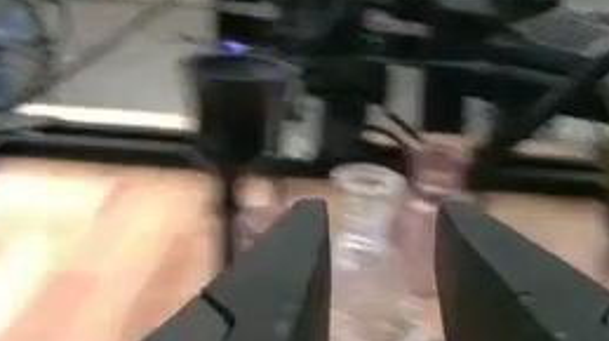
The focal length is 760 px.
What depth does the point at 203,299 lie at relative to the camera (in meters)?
0.076

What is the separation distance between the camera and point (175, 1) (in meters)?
4.507

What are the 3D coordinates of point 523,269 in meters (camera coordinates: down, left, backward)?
(0.010, -0.023, -0.082)

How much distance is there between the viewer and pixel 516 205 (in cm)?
63.4

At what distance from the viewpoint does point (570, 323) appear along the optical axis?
0.230ft

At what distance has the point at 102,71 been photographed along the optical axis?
3.407 metres

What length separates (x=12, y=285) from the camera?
503mm

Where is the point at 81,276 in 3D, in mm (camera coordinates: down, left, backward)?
(69, 149, -517)

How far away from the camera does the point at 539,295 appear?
7.6 centimetres

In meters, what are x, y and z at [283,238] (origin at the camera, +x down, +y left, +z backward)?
(0.008, 0.003, -0.093)

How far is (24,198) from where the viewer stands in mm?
608

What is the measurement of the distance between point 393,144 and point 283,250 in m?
0.615

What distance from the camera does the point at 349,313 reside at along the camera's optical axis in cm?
43.3

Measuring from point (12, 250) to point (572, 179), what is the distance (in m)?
0.455
